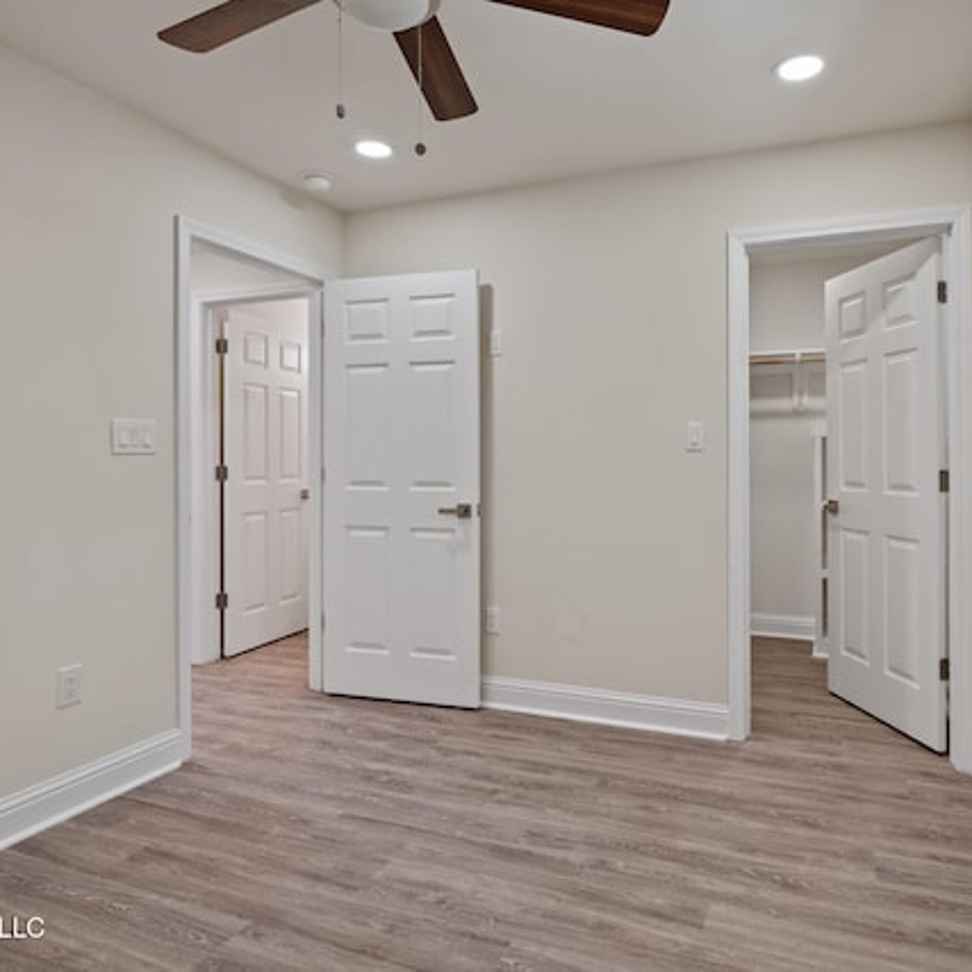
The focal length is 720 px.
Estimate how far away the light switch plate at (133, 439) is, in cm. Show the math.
Edge pixels: (110, 436), (156, 436)
Real size ≈ 16.8 cm
Size in the image = 156 - 110 = 46 px
Distance from the camera = focal length × real size / size in the image = 720 × 16.8 / 46 = 263.0 cm
